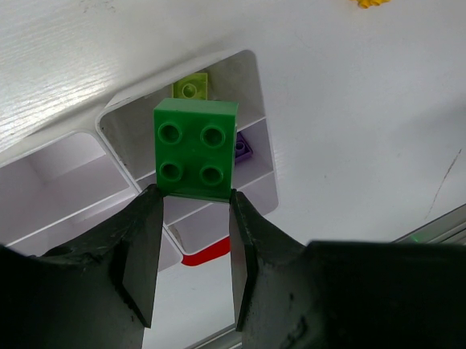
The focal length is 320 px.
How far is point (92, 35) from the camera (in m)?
0.27
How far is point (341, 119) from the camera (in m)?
0.35
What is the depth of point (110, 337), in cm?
7.4
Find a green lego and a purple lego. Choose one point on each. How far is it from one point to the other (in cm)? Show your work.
Green lego: pixel (195, 130), depth ≈ 12.0 cm
Purple lego: pixel (243, 152), depth ≈ 27.3 cm
Offset in the image plane ≈ 3.5 cm
Depth offset = 27.3 - 12.0 = 15.3 cm
Total distance = √(offset in the image plane² + depth offset²) = √(3.5² + 15.3²) = 15.7 cm
